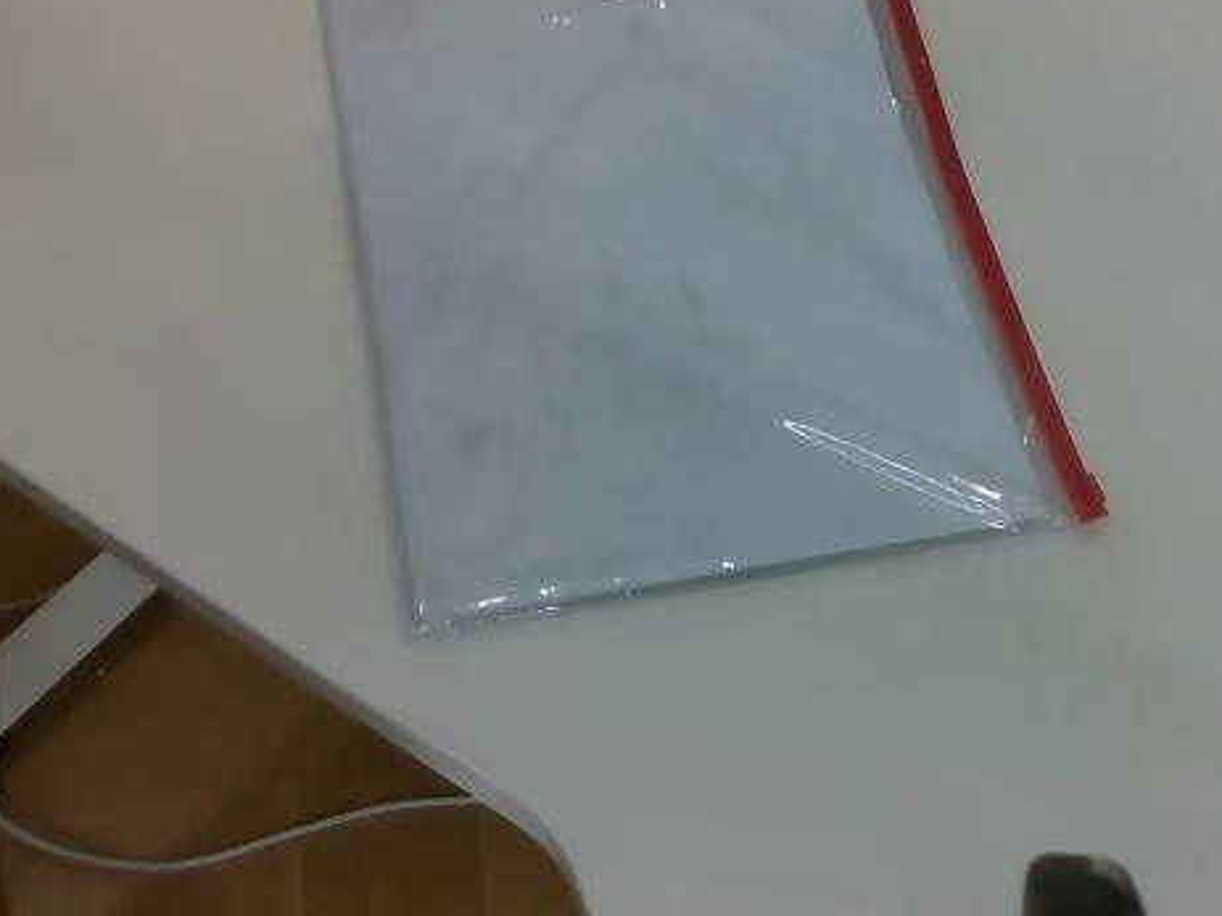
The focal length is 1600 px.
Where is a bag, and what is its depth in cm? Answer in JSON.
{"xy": [650, 275], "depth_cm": 59.2}
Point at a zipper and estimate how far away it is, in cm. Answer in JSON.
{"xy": [967, 228], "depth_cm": 61.8}
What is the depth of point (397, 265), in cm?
58.5
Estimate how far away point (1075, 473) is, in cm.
56.3
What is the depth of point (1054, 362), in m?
0.589
